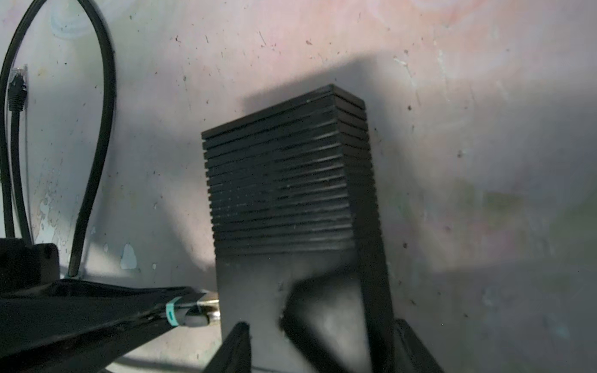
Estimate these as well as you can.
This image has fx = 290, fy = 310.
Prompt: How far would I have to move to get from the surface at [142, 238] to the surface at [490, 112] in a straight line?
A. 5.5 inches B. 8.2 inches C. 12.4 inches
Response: B. 8.2 inches

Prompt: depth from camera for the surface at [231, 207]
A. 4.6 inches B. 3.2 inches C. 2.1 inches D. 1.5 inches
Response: A. 4.6 inches

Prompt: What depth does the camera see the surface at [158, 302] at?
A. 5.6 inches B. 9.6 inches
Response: A. 5.6 inches

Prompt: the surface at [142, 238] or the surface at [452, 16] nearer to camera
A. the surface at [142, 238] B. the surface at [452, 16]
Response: B. the surface at [452, 16]

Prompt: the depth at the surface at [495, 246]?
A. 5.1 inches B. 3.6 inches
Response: B. 3.6 inches

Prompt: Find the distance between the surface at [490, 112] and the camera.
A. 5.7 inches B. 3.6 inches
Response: B. 3.6 inches

